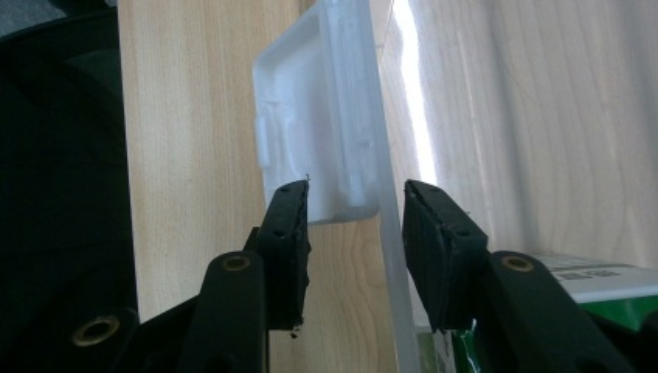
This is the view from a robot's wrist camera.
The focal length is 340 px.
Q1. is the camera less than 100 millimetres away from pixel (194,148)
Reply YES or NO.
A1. NO.

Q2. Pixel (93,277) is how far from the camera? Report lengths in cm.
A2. About 22.9 centimetres.

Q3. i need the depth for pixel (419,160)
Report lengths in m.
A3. Maybe 0.180 metres.

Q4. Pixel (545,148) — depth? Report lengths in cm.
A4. I'd estimate 17.6 centimetres.

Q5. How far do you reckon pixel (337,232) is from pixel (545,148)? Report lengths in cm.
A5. Straight line: 11.8 centimetres.

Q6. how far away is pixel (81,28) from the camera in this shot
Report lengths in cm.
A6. Roughly 31.1 centimetres from the viewpoint.

